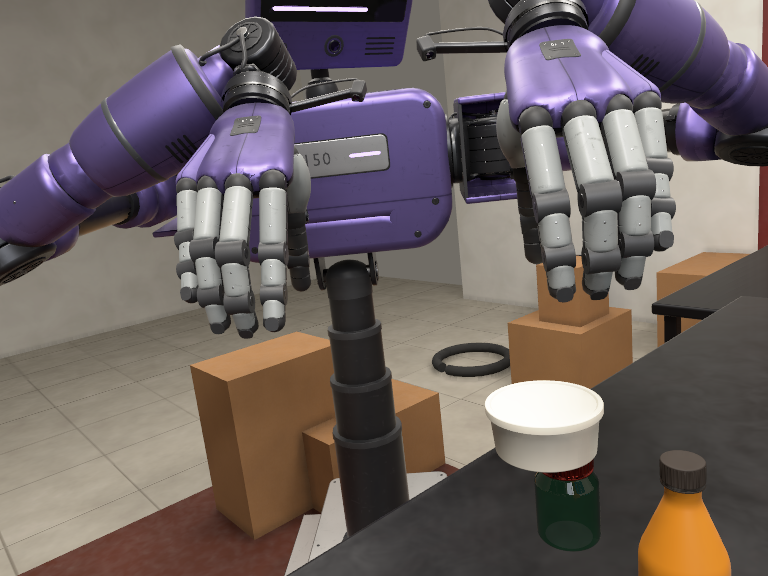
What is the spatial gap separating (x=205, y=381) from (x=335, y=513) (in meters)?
0.715

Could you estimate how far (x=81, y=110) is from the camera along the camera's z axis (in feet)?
17.073

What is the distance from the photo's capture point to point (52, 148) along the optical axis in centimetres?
508.1

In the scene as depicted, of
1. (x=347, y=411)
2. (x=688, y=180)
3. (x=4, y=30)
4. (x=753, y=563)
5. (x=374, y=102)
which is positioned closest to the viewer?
(x=753, y=563)

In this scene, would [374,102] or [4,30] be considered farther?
[4,30]

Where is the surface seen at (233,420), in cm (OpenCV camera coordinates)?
(-50.5, 44.4, 198.5)

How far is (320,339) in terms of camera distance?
232.0 cm

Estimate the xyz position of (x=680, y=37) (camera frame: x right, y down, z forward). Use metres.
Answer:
(0.350, -0.296, 0.699)

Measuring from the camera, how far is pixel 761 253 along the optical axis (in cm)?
250.5

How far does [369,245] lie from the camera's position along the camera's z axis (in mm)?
1249

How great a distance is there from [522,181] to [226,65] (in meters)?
0.418

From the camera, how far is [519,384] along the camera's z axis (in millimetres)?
697

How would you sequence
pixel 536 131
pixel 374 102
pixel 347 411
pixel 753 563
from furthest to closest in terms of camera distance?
pixel 347 411 > pixel 374 102 > pixel 753 563 > pixel 536 131

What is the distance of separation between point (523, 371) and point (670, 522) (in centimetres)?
274.2

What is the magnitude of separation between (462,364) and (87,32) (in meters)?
4.387

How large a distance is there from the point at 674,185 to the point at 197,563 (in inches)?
132.06

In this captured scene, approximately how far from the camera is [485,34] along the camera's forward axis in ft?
14.691

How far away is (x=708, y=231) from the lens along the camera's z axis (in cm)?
359.4

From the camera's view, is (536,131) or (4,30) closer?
(536,131)

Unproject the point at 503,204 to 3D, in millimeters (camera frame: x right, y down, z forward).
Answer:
(948, -662, 4695)

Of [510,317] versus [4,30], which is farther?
[4,30]

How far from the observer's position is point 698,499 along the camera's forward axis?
447 millimetres

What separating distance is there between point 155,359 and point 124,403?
87.7 cm
